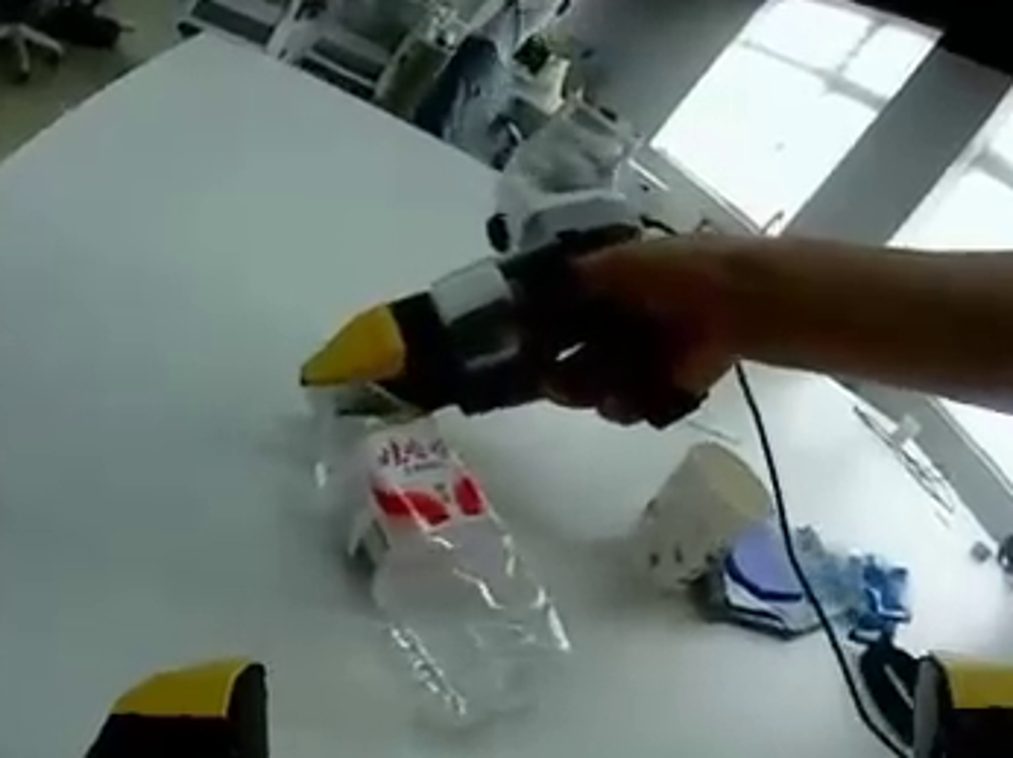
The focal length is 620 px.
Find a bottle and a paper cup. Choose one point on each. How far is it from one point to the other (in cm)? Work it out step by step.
Bottle: at (466, 610), depth ~ 21.1 cm
Paper cup: at (712, 498), depth ~ 33.5 cm
Difference in the image plane ~ 11.4 cm
Depth difference = 33.5 - 21.1 = 12.4 cm
Straight-line distance = sqrt(difference in the image plane**2 + depth difference**2) = sqrt(11.4**2 + 12.4**2) = 16.8 cm
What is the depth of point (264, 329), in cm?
31.2
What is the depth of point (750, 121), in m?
3.79
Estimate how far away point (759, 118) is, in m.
3.74
